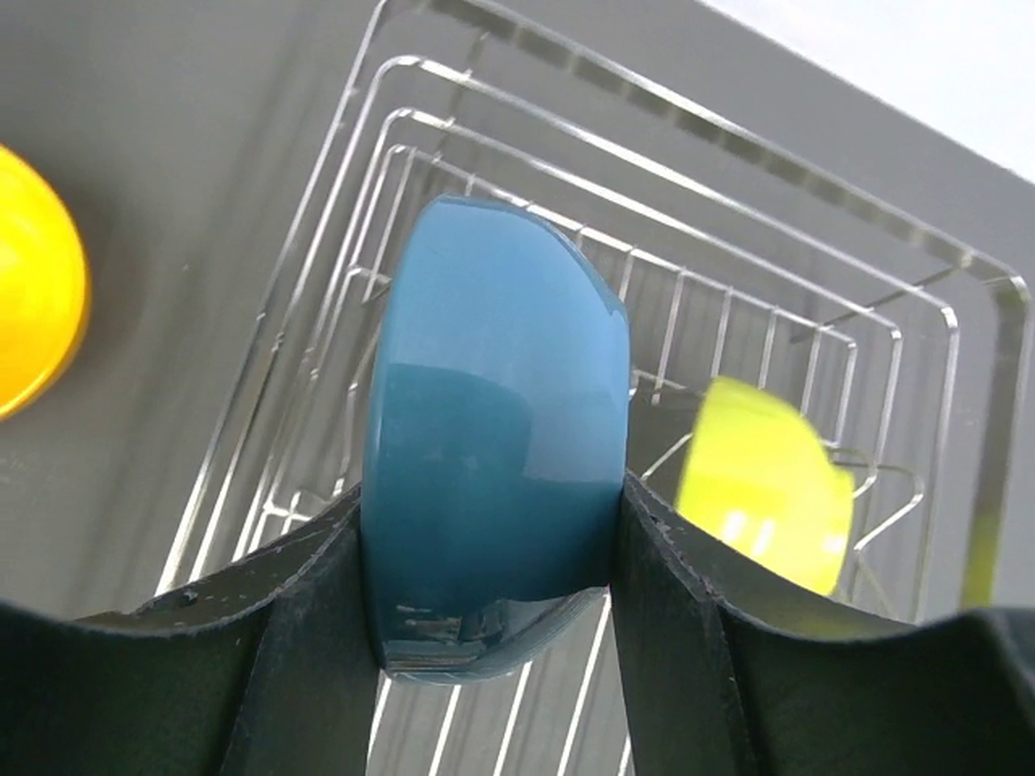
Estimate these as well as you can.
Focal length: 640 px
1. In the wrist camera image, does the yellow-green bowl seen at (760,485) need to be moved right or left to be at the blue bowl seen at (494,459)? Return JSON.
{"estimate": "left"}
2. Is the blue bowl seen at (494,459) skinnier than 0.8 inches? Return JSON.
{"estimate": false}
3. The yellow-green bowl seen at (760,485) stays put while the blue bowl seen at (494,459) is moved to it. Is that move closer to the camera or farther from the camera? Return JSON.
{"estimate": "farther"}
